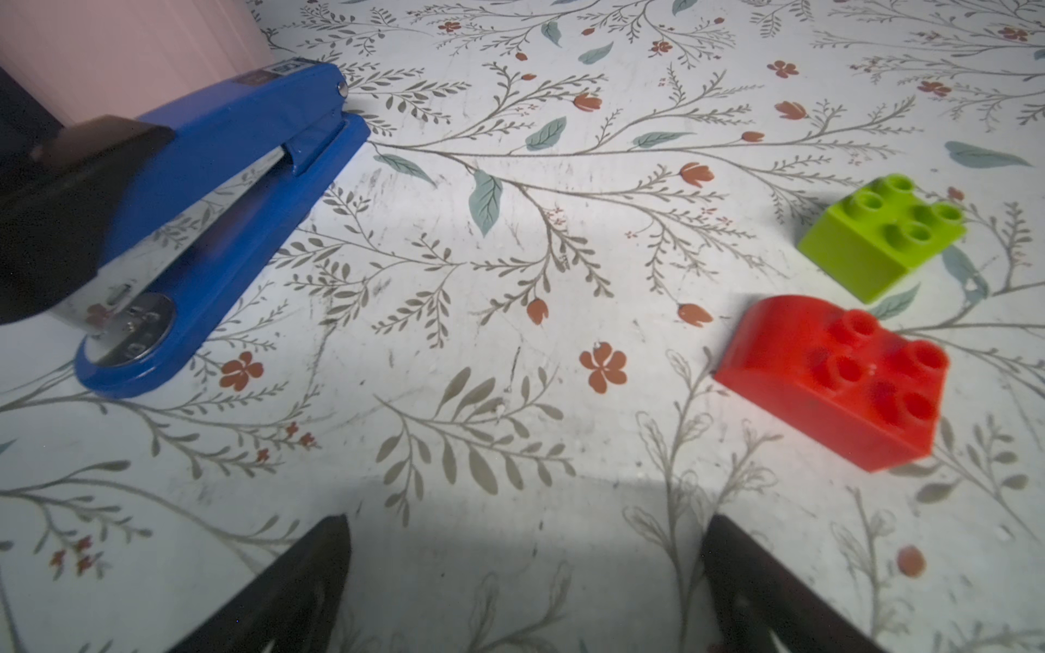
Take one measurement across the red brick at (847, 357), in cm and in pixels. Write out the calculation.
Actual size ≈ 3.9 cm
Edge pixels: (810, 438), (869, 313)
Apparent size = √((869 − 810)² + (438 − 313)²) = 138 px
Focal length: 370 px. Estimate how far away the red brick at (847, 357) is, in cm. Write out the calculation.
Distance from the camera = focal length × actual size ÷ apparent size = 370 × 3.9 ÷ 138 = 10.5 cm
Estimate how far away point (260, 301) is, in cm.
14.5
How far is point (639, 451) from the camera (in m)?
0.112
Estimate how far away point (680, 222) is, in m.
0.158
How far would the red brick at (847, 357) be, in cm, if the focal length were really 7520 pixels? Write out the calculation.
Distance from the camera = focal length × actual size ÷ apparent size = 7520 × 3.9 ÷ 138 = 212.5 cm
